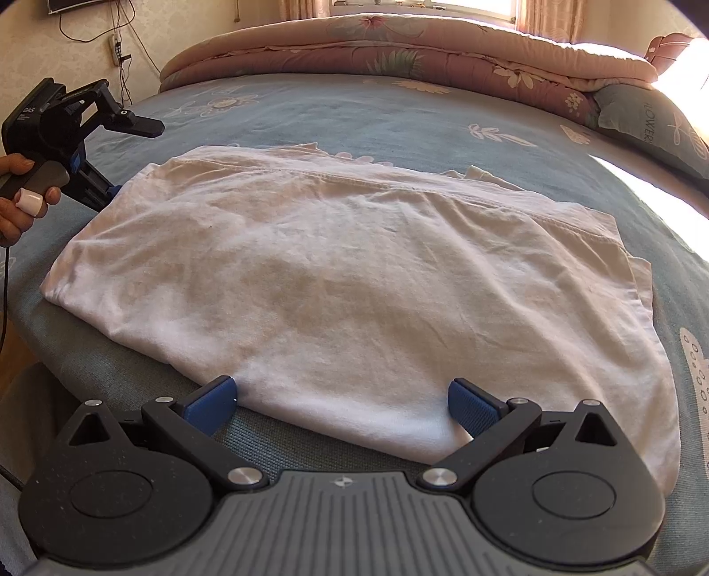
Please tell me the depth of the point at (313, 297) as seen from the camera. Measure in millimetres. -> Maybe 174 millimetres.
Measure the straight-line distance from the point at (313, 297) to the point at (479, 105). Measure in millimetres. -> Around 634 millimetres.
Would you say the point at (188, 227) is behind the point at (428, 176), depth-wise, from the camera's view? -> No
Please report the distance between the lens and the point at (152, 498). Measure in millimetres. -> The camera is 45 millimetres from the point at (152, 498).
What distance separates the point at (564, 113) from the camera, in millimetres? -> I'd estimate 600 millimetres.
